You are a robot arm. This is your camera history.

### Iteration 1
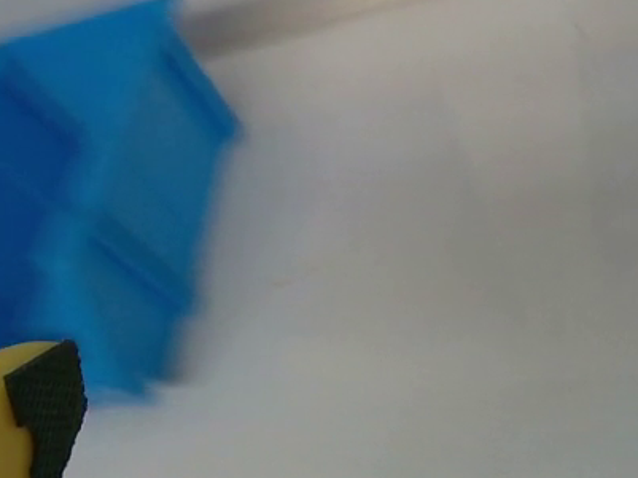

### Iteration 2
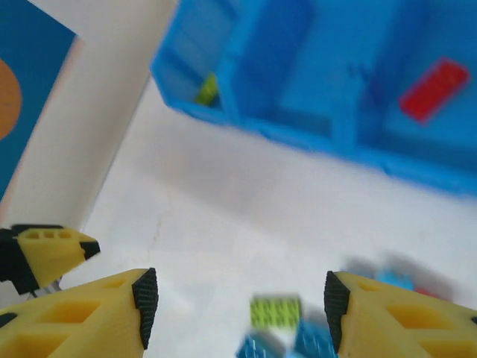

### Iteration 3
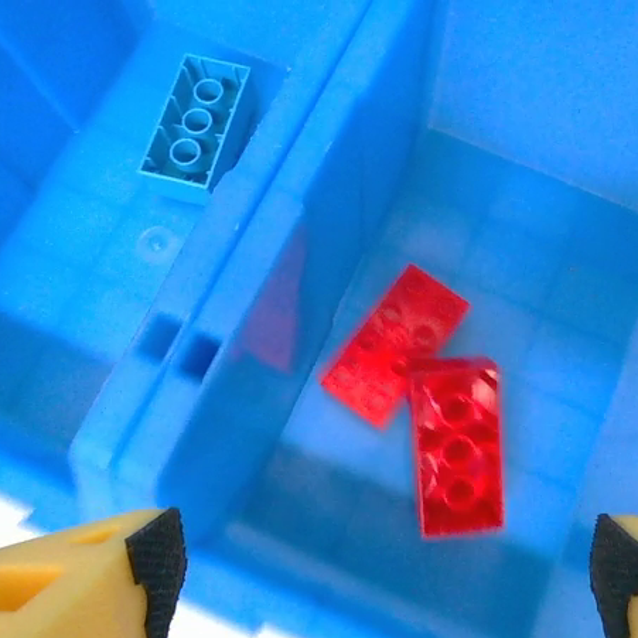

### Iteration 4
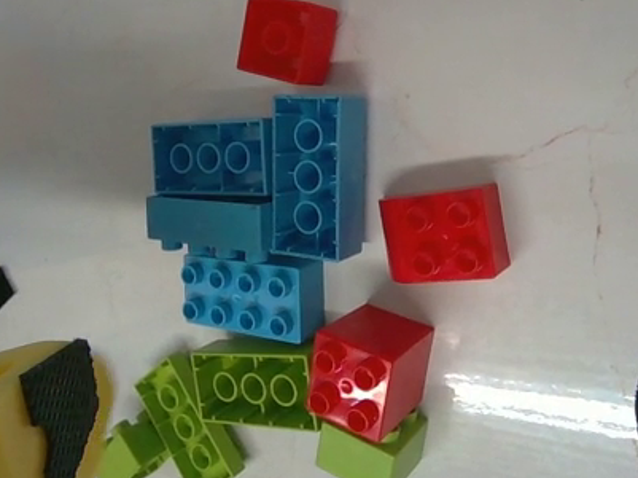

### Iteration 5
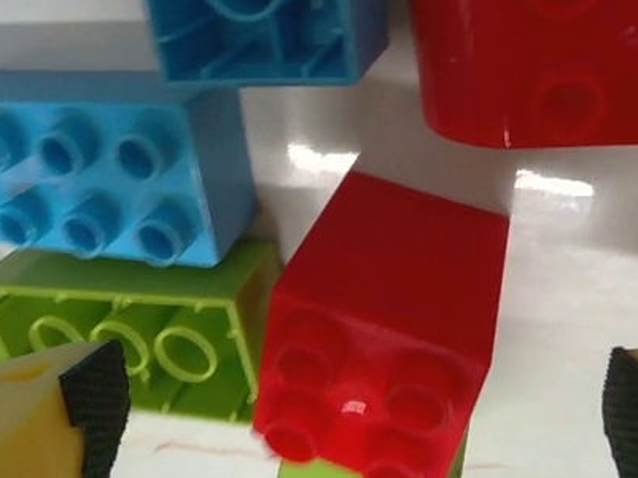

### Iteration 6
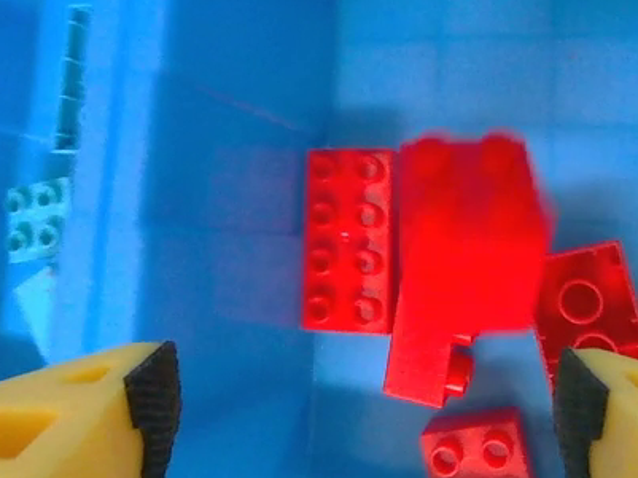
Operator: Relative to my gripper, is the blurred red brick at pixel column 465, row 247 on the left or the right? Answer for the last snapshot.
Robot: Right
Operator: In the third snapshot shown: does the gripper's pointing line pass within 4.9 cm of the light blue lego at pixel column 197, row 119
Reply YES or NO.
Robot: NO
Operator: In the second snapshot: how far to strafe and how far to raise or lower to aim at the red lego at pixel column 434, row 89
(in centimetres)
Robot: 21 cm right and 2 cm up
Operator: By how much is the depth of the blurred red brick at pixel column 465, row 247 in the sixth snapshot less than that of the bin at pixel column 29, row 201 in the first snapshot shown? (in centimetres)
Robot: 26 cm
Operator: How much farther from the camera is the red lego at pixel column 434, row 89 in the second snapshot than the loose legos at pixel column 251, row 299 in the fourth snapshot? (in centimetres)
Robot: 4 cm
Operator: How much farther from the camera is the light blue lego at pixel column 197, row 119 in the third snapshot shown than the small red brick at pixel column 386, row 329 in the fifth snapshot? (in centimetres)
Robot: 16 cm
